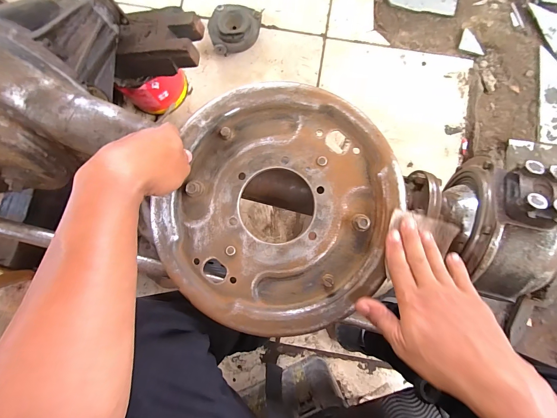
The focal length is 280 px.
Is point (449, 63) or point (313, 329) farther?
point (449, 63)

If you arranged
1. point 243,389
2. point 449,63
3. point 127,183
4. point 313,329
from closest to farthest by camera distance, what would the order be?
point 127,183
point 313,329
point 243,389
point 449,63

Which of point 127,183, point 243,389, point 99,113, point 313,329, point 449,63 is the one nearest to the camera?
point 127,183

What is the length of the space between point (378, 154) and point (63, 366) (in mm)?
345

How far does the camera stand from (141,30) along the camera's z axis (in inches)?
21.42

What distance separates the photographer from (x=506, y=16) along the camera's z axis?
76.1 centimetres

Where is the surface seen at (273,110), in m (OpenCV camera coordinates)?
(-0.007, -0.123, 0.354)

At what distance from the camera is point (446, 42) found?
2.485 feet

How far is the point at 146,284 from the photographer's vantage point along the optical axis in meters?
0.687

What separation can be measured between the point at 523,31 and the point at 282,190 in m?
0.867

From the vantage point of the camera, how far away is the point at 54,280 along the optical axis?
19.7cm

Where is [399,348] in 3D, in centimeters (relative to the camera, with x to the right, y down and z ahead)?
(11.4, 13.2, 26.7)

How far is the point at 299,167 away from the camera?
0.350 meters

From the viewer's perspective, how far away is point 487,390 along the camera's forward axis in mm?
212

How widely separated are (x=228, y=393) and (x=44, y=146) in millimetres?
390

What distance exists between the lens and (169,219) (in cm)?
34.1

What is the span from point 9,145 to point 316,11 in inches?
29.81

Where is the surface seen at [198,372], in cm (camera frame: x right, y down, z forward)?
(-8.1, 16.6, 28.7)

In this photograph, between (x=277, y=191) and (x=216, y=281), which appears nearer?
(x=216, y=281)

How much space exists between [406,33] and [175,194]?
77.2cm

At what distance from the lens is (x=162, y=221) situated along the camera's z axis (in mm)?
339

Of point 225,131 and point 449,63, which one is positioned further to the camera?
point 449,63

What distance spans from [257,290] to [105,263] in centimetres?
17.8
